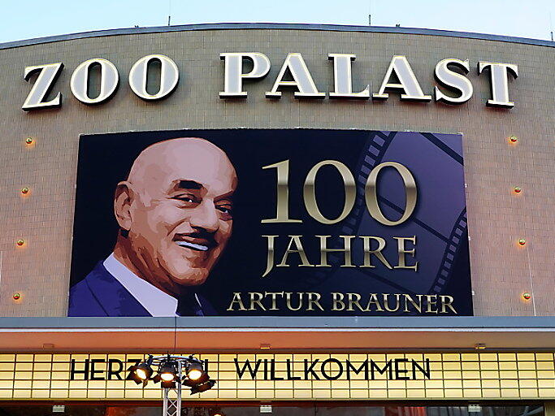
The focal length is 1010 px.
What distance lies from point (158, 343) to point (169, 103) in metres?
4.58

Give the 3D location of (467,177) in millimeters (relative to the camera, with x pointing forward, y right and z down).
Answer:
(18284, 3442, -552)

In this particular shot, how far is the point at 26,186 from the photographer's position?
18.4 meters

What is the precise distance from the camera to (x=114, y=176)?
18.1 metres

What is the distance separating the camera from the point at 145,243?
699 inches

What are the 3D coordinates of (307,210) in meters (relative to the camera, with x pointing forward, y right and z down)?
(17.75, 0.53, 0.05)

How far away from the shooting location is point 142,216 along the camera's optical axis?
17.9 meters

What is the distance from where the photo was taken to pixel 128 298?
17471 millimetres

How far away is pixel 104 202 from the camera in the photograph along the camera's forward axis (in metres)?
18.0

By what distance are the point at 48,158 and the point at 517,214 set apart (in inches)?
338

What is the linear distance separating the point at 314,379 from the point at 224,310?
198 cm

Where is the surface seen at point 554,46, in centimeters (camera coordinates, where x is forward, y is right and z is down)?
(1956, 536, -312)

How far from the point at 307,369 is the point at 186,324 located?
8.80ft

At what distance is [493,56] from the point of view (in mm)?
19319

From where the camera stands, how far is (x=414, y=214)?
17.8 meters

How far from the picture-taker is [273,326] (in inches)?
625

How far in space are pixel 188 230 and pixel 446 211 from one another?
458 centimetres

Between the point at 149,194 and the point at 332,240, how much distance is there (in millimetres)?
3372
